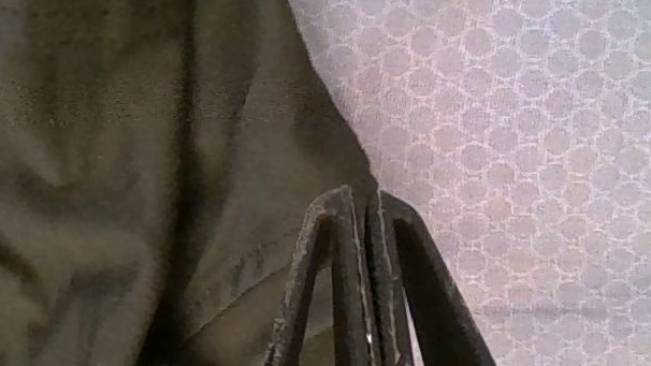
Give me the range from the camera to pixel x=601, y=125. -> ~0.171 m.
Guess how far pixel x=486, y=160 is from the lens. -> ~0.174 m.
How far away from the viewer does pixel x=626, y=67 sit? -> ~0.167 m.
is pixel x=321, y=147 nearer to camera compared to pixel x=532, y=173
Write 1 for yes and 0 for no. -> 1
